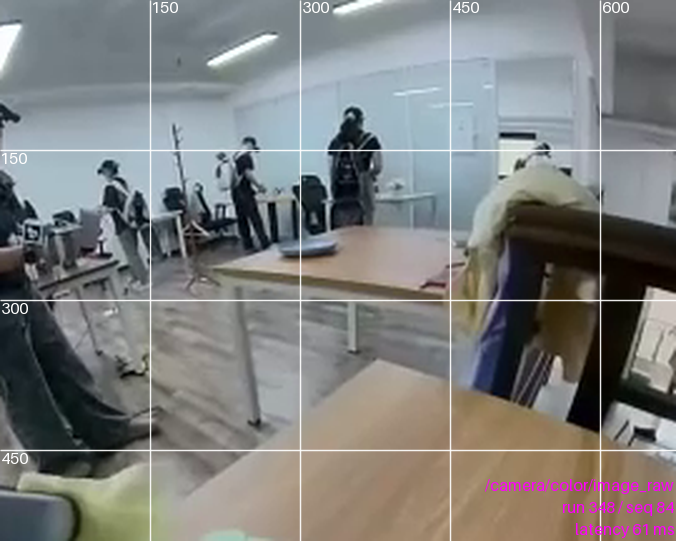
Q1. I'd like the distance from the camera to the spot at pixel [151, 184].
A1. ~5.05 meters.

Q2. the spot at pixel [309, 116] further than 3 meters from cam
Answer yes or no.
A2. Yes.

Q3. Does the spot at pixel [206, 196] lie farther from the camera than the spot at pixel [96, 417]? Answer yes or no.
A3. Yes.

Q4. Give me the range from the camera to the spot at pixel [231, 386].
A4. ~1.92 meters.

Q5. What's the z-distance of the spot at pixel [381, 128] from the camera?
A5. ~5.07 meters.

